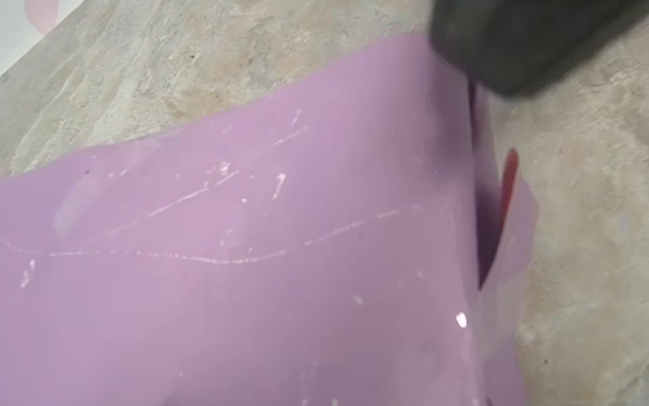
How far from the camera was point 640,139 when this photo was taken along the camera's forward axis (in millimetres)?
172

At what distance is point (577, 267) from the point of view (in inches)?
6.39

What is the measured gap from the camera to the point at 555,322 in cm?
15.8

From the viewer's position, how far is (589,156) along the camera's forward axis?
6.99 inches

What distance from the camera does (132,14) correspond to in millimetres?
395

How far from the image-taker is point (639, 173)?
6.58 inches

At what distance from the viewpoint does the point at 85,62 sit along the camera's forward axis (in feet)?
1.274

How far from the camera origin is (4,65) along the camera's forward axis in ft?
1.518
